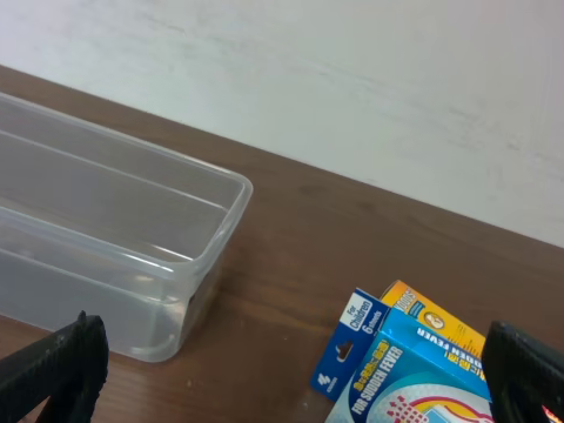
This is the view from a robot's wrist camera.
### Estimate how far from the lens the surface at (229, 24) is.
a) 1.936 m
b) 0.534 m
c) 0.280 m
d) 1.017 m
b

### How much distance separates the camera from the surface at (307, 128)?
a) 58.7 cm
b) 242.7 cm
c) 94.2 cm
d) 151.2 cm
a

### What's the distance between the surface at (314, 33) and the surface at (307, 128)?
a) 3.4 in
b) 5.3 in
b

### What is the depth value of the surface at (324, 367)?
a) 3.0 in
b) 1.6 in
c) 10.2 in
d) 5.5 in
c

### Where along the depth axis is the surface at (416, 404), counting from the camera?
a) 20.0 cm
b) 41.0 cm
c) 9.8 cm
a

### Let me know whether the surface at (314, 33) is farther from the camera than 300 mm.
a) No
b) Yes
b

